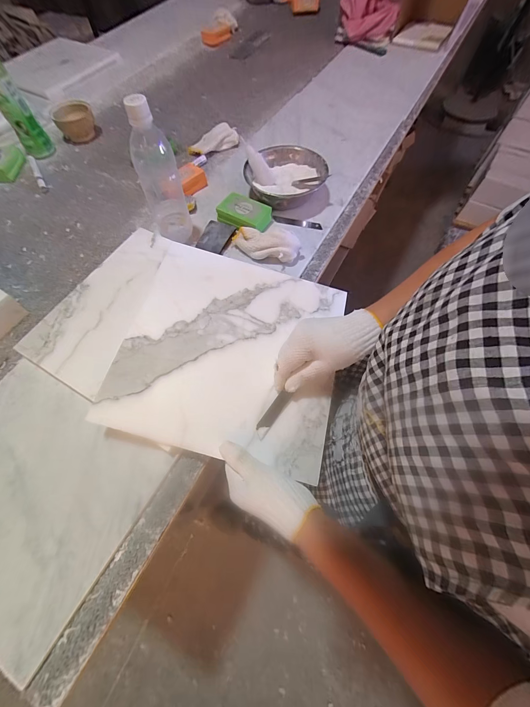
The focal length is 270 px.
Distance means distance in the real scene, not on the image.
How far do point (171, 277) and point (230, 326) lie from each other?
0.123m

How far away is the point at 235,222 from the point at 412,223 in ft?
5.598

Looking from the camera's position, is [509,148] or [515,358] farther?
[509,148]

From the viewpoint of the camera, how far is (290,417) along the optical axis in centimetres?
36.2

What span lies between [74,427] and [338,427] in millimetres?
369

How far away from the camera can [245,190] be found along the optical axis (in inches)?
23.14

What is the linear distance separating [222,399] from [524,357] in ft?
0.972

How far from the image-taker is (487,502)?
0.138 m

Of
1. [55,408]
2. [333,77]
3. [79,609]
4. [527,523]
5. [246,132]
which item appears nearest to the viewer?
[527,523]

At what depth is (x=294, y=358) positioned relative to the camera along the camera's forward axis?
337mm

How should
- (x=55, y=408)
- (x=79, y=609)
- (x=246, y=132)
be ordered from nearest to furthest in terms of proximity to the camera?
(x=79, y=609) < (x=55, y=408) < (x=246, y=132)

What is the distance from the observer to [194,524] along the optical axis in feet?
3.136

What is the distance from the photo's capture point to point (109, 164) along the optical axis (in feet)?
2.113

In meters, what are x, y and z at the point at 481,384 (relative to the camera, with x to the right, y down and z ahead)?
(0.112, 0.017, 0.147)

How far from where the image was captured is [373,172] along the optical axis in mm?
636

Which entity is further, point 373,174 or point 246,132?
point 246,132

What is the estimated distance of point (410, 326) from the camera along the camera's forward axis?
0.216 metres

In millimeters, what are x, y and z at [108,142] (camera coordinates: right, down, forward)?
(-416, -550, 691)

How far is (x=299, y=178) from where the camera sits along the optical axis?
57.6 centimetres

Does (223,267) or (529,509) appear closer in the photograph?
(529,509)

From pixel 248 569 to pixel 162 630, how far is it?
0.319m

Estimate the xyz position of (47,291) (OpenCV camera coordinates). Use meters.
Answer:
(-0.405, -0.112, 0.471)

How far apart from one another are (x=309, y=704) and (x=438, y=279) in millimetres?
1218
